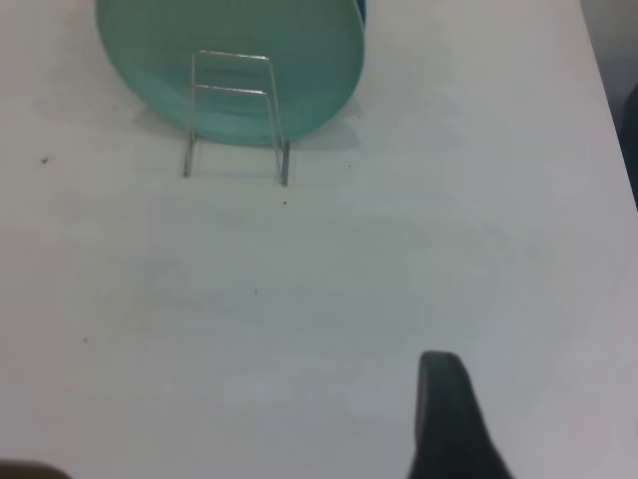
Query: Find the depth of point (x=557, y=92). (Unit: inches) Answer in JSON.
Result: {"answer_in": 23.8}
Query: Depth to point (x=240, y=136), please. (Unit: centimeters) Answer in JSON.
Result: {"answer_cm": 54.3}
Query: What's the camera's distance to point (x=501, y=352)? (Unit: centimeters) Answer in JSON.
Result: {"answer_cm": 45.7}
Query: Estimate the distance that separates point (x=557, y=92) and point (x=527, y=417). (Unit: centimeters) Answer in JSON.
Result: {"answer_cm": 33.5}
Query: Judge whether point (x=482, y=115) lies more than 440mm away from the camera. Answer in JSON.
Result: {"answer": true}
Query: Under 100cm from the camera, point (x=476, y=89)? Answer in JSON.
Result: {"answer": true}
